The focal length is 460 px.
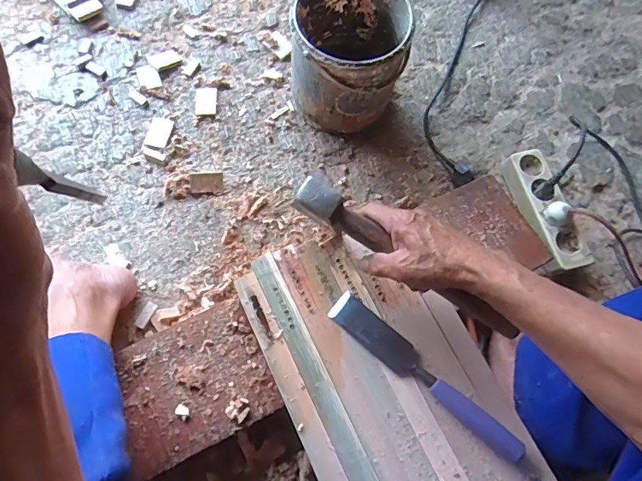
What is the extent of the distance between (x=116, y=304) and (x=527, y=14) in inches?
35.77

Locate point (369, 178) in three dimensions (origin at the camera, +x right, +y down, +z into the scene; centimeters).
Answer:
(8.0, -10.5, 76.6)

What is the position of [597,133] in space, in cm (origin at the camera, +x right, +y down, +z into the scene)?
(48.4, -19.0, 82.9)

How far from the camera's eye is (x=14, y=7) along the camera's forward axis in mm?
809

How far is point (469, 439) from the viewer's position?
20.59 inches

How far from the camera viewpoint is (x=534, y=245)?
2.215 ft

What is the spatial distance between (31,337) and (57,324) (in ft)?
1.27

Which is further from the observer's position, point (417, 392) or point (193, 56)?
point (193, 56)

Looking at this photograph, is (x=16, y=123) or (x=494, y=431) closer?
(x=494, y=431)

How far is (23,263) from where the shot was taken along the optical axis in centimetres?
16.9

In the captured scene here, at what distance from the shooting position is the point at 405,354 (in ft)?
1.76

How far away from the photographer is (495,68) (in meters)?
0.85

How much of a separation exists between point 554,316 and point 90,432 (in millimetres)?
402

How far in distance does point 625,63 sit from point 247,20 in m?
0.72

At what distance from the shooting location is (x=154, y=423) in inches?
22.07

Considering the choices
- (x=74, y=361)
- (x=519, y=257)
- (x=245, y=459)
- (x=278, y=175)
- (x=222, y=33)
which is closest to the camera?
(x=74, y=361)

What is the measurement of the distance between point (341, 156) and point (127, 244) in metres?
0.38

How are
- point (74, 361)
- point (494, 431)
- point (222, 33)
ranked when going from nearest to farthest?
point (74, 361)
point (494, 431)
point (222, 33)

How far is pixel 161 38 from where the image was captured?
82.7 cm

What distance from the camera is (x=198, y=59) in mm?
813

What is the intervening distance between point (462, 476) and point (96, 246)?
58.0cm

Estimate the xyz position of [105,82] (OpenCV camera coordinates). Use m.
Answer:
(-0.389, -0.285, 0.777)
